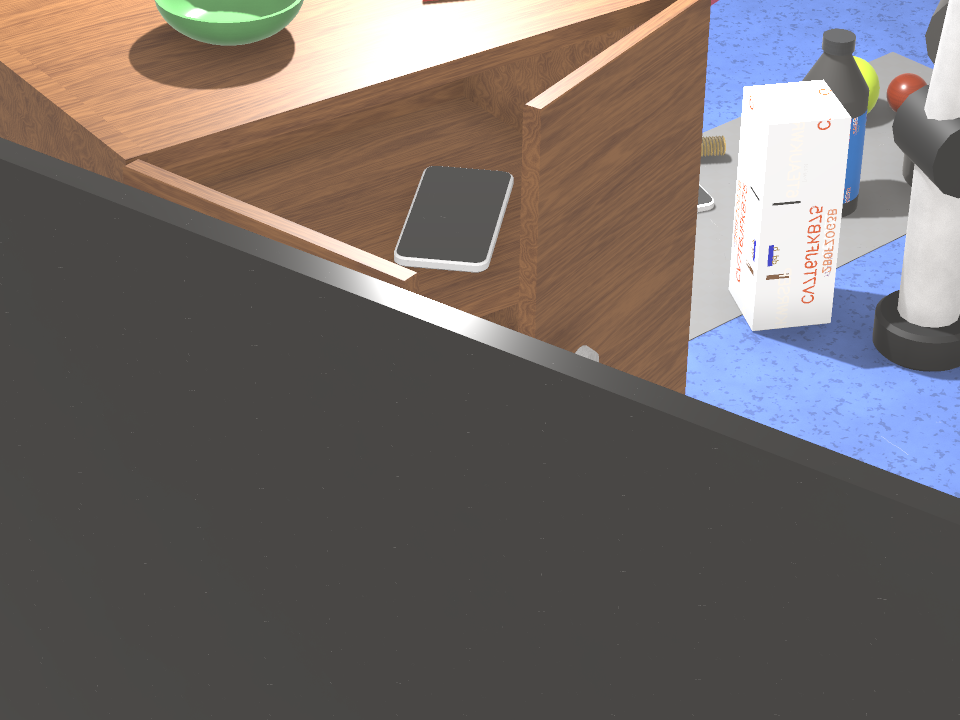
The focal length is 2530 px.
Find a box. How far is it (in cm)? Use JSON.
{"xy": [788, 204], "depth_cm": 213.1}
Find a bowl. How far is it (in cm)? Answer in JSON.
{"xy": [228, 19], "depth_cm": 174.7}
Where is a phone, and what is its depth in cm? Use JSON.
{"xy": [454, 219], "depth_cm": 190.5}
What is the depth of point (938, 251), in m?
2.099
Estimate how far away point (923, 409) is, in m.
2.095
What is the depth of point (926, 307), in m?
2.129
